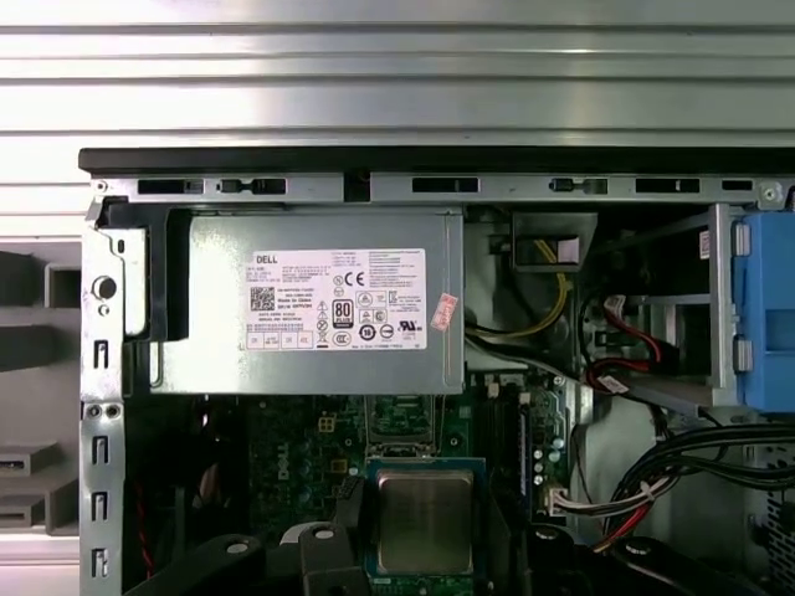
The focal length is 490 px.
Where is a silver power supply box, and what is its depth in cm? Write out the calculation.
Location: (338, 301)
Edges: (189, 300), (461, 300)
Size in pixels = 461 - 189 = 272 px
Real size ≈ 11.6 cm
Depth = focal length * real size / size in pixels = 490 * 11.6 / 272 = 20.9 cm
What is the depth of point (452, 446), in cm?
34.9
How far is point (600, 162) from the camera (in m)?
0.198
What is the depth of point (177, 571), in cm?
9.3
